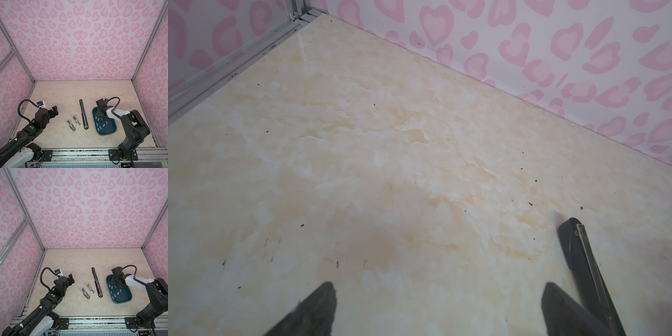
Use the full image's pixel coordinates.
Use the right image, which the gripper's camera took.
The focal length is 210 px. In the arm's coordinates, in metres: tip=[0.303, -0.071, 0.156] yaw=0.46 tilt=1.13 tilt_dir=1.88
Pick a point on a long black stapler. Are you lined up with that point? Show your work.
Long black stapler: at (578, 252)
Where the gripper would land if lowered straight down: (386, 322)
Offset right in the image ≈ 0.244 m
Offset up in the image ≈ 0.074 m
Image right, in the arm's axes = (cos(yaw), sin(yaw)) = (cos(0.46), sin(0.46)) = (0.896, 0.444)
Image up, in the arm's axes = (-sin(yaw), cos(yaw)) = (-0.444, 0.896)
Move = offset right × image right + offset up × image up = 0.244 × (0.896, 0.444) + 0.074 × (-0.444, 0.896) = (0.186, 0.175) m
Target = tip + move = (0.303, -0.071) + (0.186, 0.175) = (0.489, 0.104) m
Length of the move = √(0.186² + 0.175²) = 0.255 m
Lined up (within 0.02 m)? 0.255 ≥ 0.02, so no
